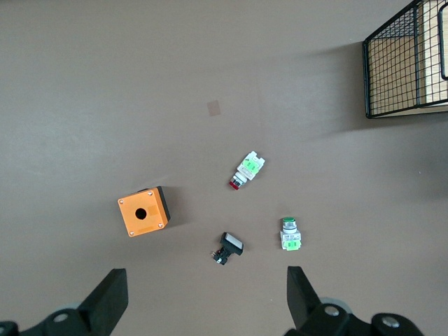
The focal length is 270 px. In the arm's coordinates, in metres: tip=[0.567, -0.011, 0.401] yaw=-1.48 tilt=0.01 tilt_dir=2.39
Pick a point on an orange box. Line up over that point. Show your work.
Orange box: at (143, 209)
Going straight down, the gripper lands at: (223, 181)
Offset right in the picture ≈ -0.152 m
Offset up in the picture ≈ -0.042 m
Picture right, in the arm's axes = (cos(yaw), sin(yaw)) = (cos(-1.48), sin(-1.48)) = (0.091, -0.996)
Picture up, in the arm's axes = (-sin(yaw), cos(yaw)) = (0.996, 0.091)
Move = offset right * picture right + offset up * picture up = -0.152 * (0.091, -0.996) + (-0.042) * (0.996, 0.091) = (-0.056, 0.148) m
Goal = tip + move = (0.567, -0.011) + (-0.056, 0.148) = (0.511, 0.137) m
Distance to move = sqrt((-0.056)^2 + 0.148^2) = 0.158 m
Lined up before the move (within 0.02 m)? 0.158 >= 0.02, so no
